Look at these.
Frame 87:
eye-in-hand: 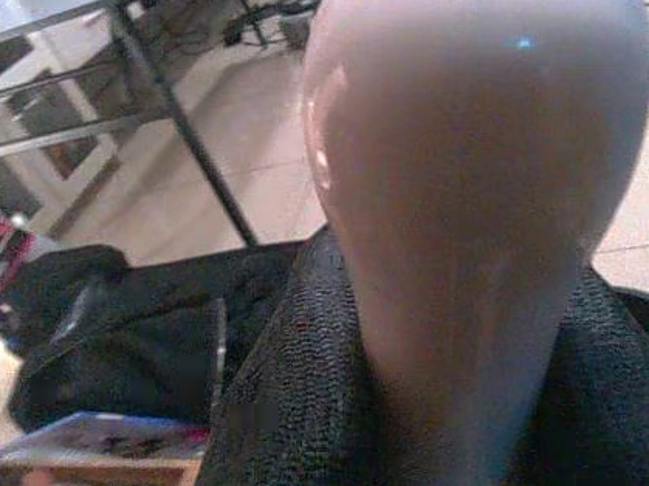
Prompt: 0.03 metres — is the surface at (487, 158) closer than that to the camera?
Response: No

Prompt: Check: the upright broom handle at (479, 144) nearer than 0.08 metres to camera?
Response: Yes

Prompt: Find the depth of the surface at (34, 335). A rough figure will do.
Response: 1.15 metres

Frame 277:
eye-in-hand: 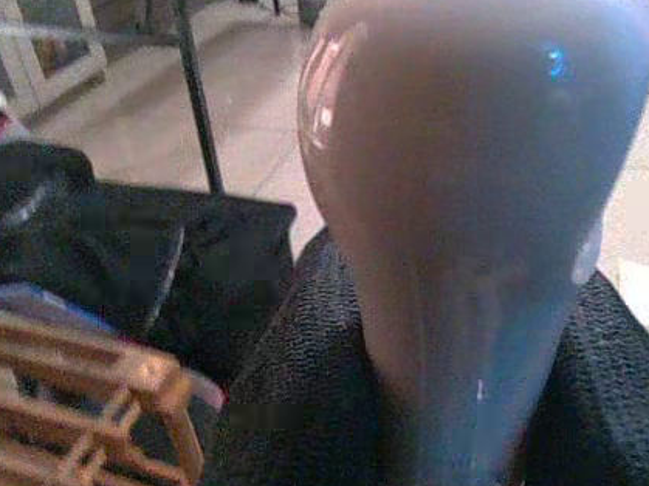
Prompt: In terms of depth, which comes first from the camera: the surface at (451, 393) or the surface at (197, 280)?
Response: The surface at (451, 393)

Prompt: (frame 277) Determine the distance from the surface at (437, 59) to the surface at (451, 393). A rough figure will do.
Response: 0.03 metres

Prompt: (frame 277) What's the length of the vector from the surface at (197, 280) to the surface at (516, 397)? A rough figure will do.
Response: 0.81 metres

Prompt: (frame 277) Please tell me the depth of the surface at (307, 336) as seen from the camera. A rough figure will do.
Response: 0.07 metres

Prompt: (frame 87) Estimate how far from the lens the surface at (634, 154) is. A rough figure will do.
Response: 0.06 metres

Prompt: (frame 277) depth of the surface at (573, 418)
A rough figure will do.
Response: 0.07 metres

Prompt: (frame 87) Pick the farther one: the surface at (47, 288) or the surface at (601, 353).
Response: The surface at (47, 288)

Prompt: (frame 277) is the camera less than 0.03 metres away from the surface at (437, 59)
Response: No

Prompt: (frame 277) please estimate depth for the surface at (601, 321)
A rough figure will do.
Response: 0.07 metres

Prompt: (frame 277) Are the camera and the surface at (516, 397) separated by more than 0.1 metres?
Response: No

